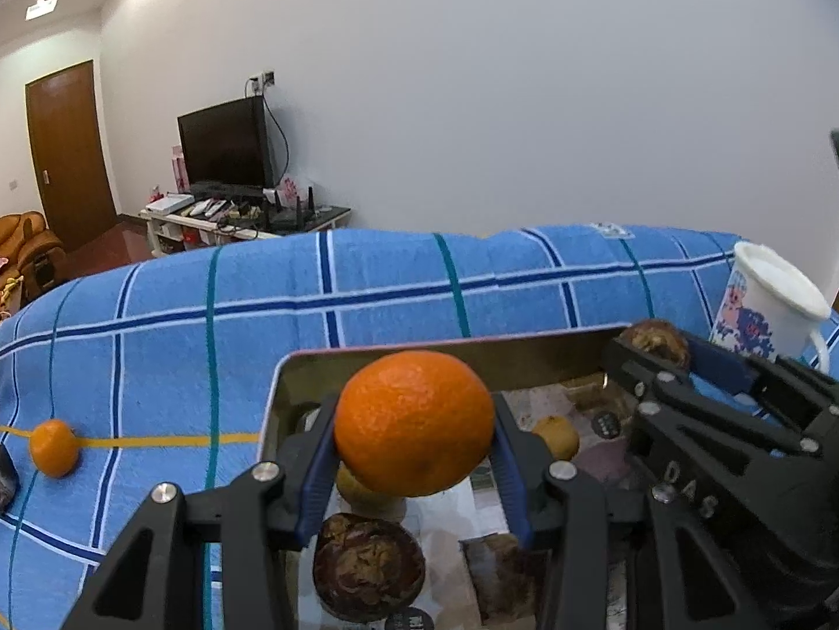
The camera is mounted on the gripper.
the small orange at pixel (x=416, y=415) breadth: 4.5 cm
camera range to the small orange at pixel (x=416, y=415): 8.7 cm
lens-to-blue checked cloth at pixel (x=112, y=353) distance: 17.8 cm
